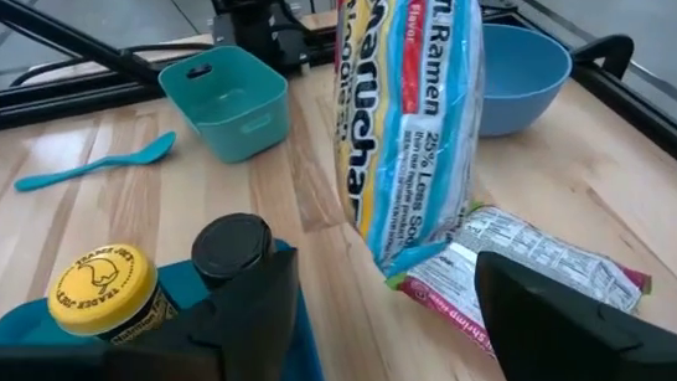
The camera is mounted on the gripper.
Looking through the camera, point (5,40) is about 110.5 inches away.
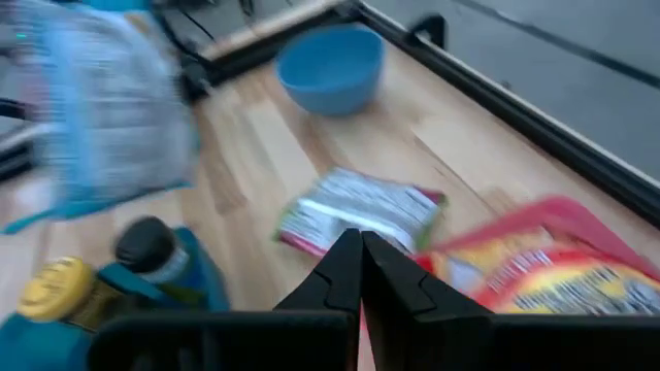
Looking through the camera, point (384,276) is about 2.9 inches away.
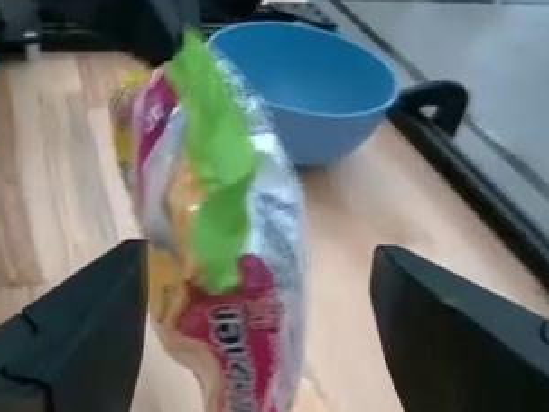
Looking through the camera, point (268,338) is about 5.0 inches away.
